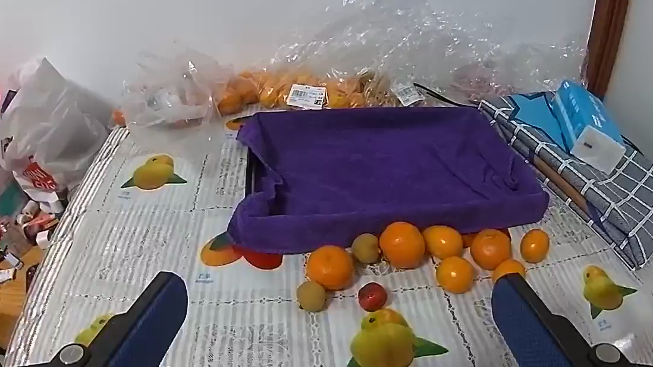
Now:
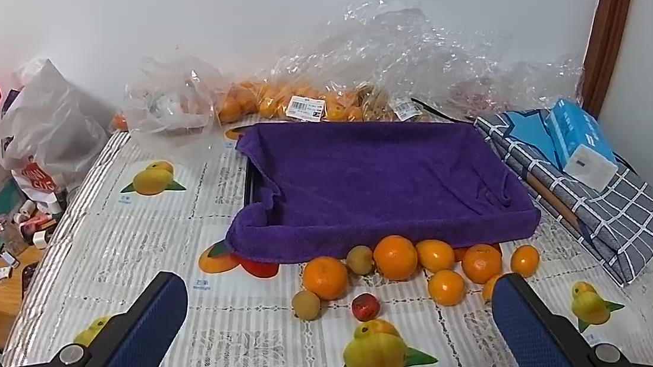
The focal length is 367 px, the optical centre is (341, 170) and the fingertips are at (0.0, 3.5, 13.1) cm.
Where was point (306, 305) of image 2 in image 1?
[311, 296]
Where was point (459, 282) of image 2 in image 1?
[468, 268]
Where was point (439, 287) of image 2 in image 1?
[447, 274]
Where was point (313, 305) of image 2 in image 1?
[318, 296]
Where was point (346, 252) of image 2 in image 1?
[351, 241]
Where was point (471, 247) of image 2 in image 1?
[479, 233]
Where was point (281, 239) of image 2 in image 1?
[284, 229]
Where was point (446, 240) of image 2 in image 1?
[453, 226]
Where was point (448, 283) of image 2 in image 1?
[457, 270]
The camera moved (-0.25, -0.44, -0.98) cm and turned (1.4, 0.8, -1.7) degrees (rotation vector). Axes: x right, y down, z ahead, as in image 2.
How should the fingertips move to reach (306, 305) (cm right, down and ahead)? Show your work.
In image 1: (311, 296)
Lens distortion: small
Without the rotation = (311, 296) rotated by (-1.4, -0.8, 1.7) degrees = (302, 305)
Disparity in x = 302 - 306 = -4 px, too small to triangulate
Depth ~ 29.8 cm
Right of the camera ~ -3.0 cm
Down from the camera ~ 11.6 cm
From the fingertips = (right, down, depth) - fingertips = (-3.0, 11.6, 29.8) - (0.0, 3.5, 13.1) = (-3.0, 8.1, 16.7) cm
Would the fingertips close on that exact spot? no
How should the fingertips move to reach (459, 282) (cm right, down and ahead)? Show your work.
In image 1: (468, 268)
Lens distortion: small
Without the rotation = (468, 268) rotated by (-1.4, -0.8, 1.7) degrees = (460, 281)
Disparity in x = 460 - 459 = 1 px, too small to triangulate
Depth ~ 31.7 cm
Right of the camera ~ 10.9 cm
Down from the camera ~ 10.4 cm
From the fingertips = (right, down, depth) - fingertips = (10.9, 10.4, 31.7) - (0.0, 3.5, 13.1) = (10.9, 6.9, 18.6) cm
Would the fingertips close on that exact spot? no
